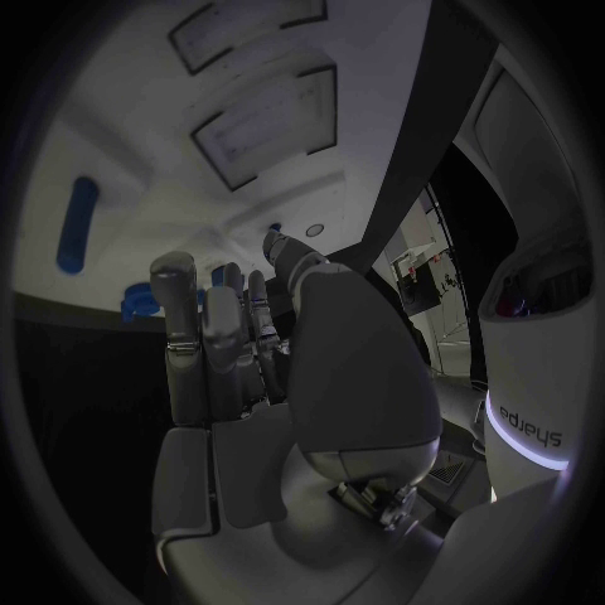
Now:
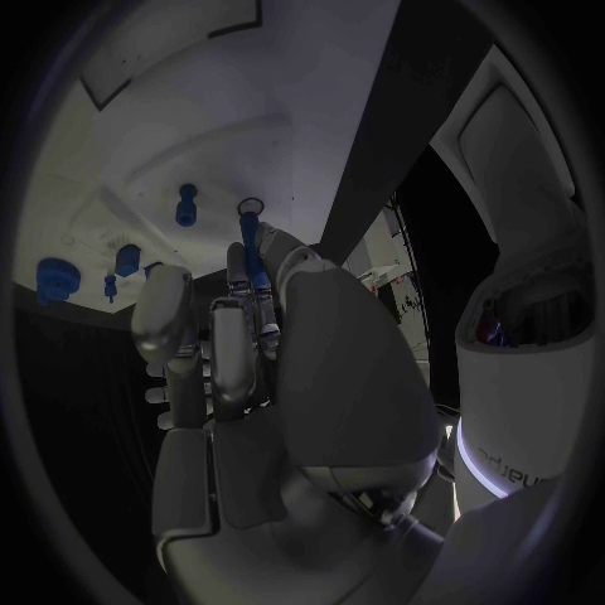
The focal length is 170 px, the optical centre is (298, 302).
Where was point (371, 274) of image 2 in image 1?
[407, 255]
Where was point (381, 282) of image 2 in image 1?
[419, 262]
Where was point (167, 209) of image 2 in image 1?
[258, 240]
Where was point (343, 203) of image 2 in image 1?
[379, 213]
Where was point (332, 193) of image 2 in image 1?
[370, 209]
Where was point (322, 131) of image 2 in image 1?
[364, 178]
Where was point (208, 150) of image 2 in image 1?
[292, 202]
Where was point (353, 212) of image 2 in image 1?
[387, 216]
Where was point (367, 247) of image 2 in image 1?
[402, 231]
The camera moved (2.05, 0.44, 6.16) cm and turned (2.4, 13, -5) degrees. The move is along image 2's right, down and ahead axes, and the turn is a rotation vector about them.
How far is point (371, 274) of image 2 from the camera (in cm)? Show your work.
Match in image 1: (407, 255)
Lens distortion: too large to triangulate
Estimated depth ≈ 154.7 cm
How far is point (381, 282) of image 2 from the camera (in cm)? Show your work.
Match in image 1: (419, 262)
Lens distortion: too large to triangulate
Estimated depth ≈ 170.3 cm
